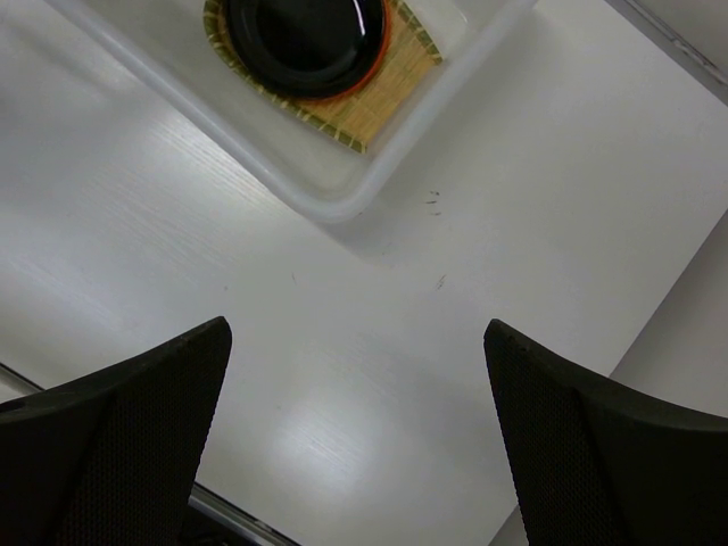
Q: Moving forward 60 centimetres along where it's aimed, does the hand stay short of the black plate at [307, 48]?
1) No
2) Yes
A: 1)
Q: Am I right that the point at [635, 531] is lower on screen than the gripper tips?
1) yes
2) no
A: 1)
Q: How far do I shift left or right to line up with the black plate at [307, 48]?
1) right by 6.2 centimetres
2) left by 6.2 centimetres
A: 2)
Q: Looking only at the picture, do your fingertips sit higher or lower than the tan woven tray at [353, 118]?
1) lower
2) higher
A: 1)
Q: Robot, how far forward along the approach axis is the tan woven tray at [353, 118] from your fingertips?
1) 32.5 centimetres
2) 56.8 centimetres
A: 1)
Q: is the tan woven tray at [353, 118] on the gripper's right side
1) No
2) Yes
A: 1)
